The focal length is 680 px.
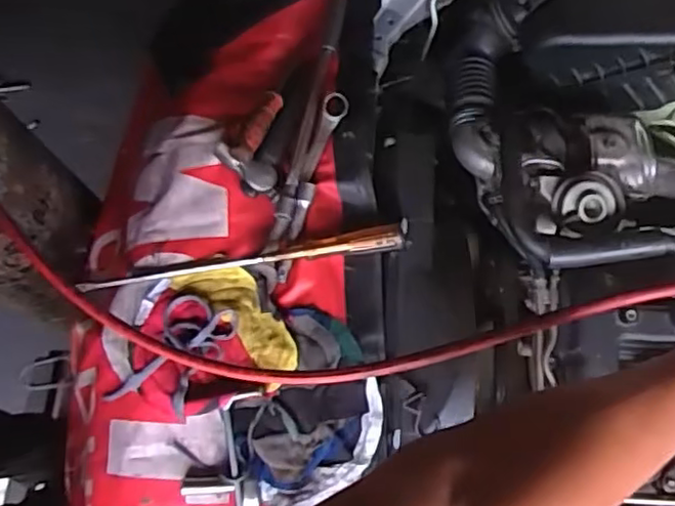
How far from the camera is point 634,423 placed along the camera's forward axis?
1.310 ft

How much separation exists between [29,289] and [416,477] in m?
0.714

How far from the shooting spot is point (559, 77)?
0.935 metres

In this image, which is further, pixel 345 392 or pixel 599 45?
pixel 599 45

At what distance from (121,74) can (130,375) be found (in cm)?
139.8

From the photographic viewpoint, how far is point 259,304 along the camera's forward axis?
2.610ft

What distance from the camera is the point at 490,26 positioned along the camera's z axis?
947 mm

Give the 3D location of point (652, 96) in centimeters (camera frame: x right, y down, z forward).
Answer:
(45.7, -22.6, 96.7)

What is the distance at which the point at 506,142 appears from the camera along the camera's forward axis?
889 mm

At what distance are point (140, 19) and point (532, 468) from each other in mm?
1860

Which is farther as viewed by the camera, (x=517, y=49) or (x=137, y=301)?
(x=517, y=49)

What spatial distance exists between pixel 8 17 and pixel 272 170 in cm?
150.6

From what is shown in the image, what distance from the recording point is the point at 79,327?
0.895 metres

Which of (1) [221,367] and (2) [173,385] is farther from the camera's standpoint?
(2) [173,385]

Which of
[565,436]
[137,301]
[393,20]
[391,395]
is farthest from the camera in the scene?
[393,20]

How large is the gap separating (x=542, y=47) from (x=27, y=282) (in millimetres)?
738

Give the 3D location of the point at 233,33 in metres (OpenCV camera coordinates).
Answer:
(-0.136, -0.286, 0.884)

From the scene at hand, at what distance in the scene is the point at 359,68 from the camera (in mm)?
856

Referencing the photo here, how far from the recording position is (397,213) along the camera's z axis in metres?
0.787

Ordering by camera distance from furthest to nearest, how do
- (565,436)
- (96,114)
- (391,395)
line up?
(96,114) > (391,395) > (565,436)

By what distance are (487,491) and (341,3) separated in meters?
0.699

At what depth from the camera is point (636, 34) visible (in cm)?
85.4

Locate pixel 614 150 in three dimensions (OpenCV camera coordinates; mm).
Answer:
(344, -128, 832)
